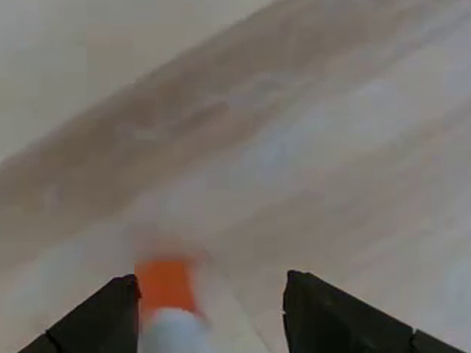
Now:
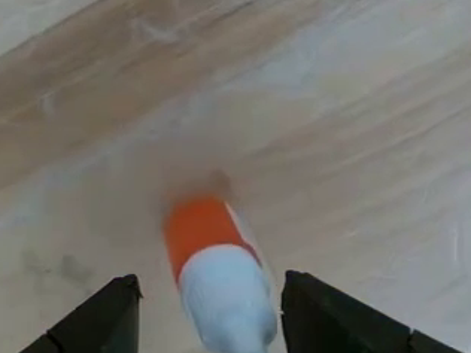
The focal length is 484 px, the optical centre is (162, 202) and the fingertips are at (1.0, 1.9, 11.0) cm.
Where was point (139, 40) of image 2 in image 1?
[127, 139]
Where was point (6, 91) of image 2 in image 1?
[15, 185]
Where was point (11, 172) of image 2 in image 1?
[19, 252]
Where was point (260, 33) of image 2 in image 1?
[230, 129]
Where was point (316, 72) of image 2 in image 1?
[282, 157]
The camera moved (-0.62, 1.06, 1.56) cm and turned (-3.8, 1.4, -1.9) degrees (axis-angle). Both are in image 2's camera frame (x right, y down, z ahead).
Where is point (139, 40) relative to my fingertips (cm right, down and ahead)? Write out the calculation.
Match in image 1: (127, 139)
Lens distortion: small
Without the rotation = (127, 139) rotated by (3.8, -1.4, 1.9) degrees = (117, 105)
Disparity in y = 105 - 40 = 65 px
Pixels from centre = 105 - 202 = -97 px
Depth = (focal length * move down - pixels from centre * move ahead) / disparity = (484 * 1.06 - (-97) * 1.56) / 65 = (513.04 - (-151.32)) / 65 = 664.36 / 65 = 10.2 cm
Right of the camera = (x - centre x) * depth / focal length = (139 - 162) * 10.2 / 484 = -0.5 cm
Down from the camera = (y - centre y) * depth / focal length = (40 - 202) * 10.2 / 484 = -3.4 cm
From the fingertips = (right, down, depth) - fingertips = (-0.5, -3.4, 10.2) - (1.0, 1.9, 11.0) = (-1.5, -5.3, -0.8) cm
Between the fingers? no
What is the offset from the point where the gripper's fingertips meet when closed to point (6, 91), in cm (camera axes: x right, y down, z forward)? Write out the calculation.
Match in image 1: (15, 185)
Lens distortion: small
Without the rotation = (15, 185) rotated by (3.8, -1.4, 1.9) degrees = (2, 147)
Disparity in y = 147 - 91 = 56 px
Pixels from centre = 147 - 202 = -55 px
Depth = (focal length * move down - pixels from centre * move ahead) / disparity = (484 * 1.06 - (-55) * 1.56) / 56 = (513.04 - (-85.8)) / 56 = 598.84 / 56 = 10.7 cm
Right of the camera = (x - centre x) * depth / focal length = (6 - 162) * 10.7 / 484 = -3.4 cm
Down from the camera = (y - centre y) * depth / focal length = (91 - 202) * 10.7 / 484 = -2.5 cm
From the fingertips = (right, down, depth) - fingertips = (-3.4, -2.5, 10.7) - (1.0, 1.9, 11.0) = (-4.4, -4.4, -0.3) cm
Between the fingers? no
